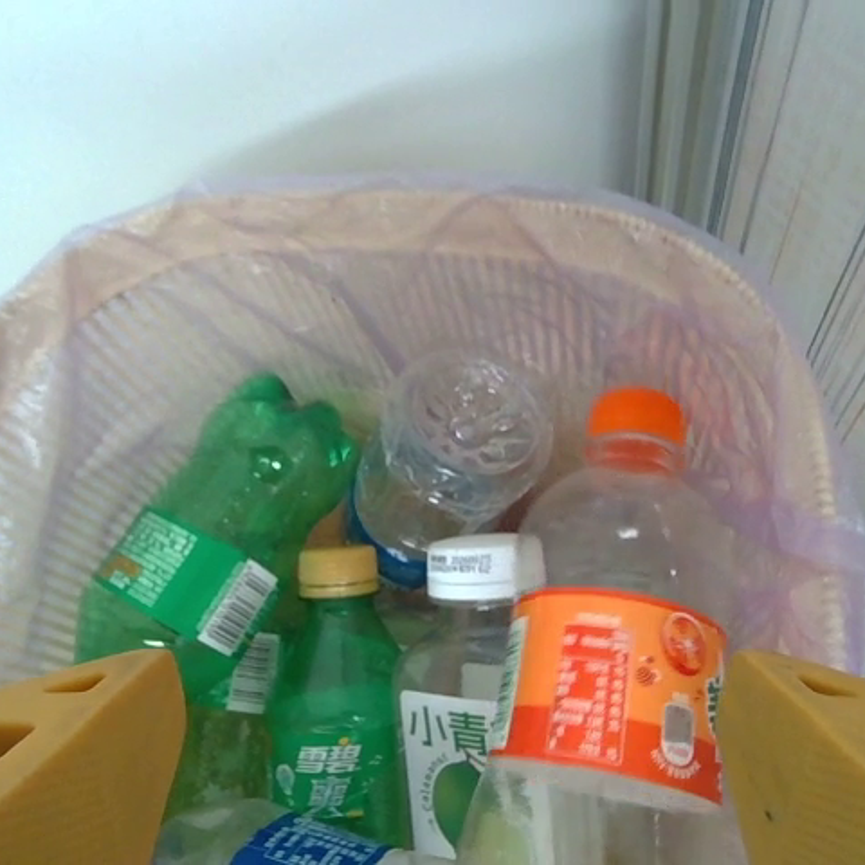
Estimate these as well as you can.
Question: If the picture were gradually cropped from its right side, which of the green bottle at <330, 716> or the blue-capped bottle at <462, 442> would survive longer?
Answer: the green bottle

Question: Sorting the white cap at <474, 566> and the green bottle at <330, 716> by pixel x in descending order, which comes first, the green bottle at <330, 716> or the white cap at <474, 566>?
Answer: the white cap

